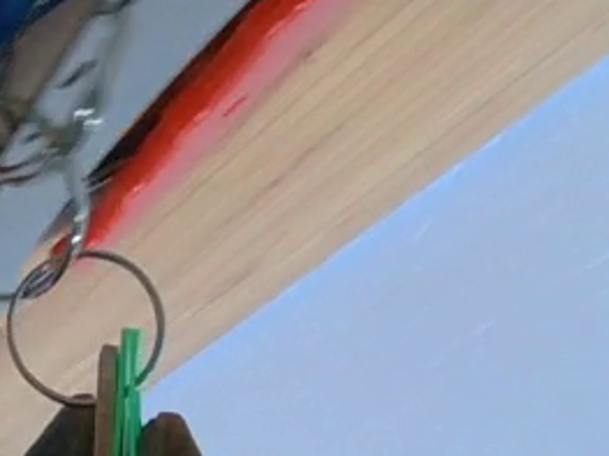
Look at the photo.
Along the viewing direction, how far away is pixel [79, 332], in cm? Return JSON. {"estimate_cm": 33.6}
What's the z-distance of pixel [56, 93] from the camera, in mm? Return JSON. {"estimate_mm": 115}
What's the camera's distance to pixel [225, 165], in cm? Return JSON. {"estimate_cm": 25.5}
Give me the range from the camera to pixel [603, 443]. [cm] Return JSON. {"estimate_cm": 56.2}
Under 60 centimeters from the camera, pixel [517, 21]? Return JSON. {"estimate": true}
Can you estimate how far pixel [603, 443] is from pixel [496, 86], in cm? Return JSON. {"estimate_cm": 24.5}
